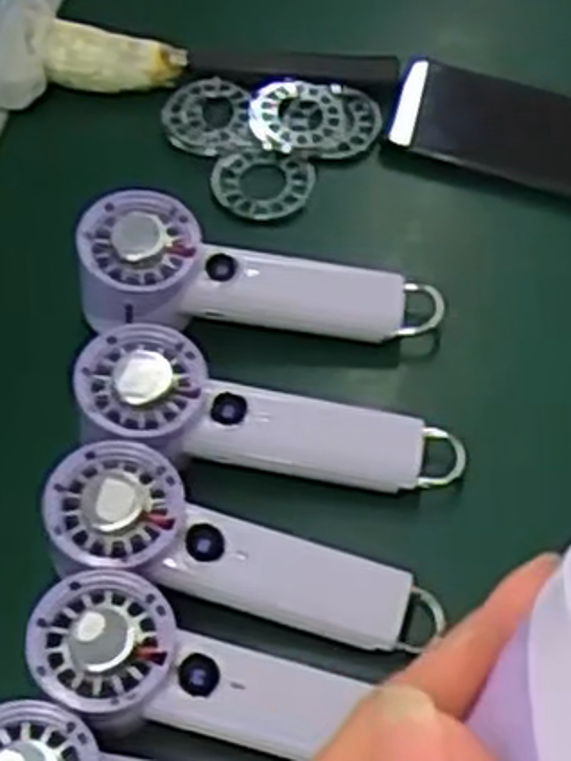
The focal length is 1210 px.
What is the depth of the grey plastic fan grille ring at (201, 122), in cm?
74.1
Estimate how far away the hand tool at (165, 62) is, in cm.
75.5
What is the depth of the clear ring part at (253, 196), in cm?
73.1
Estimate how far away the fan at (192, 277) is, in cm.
67.1
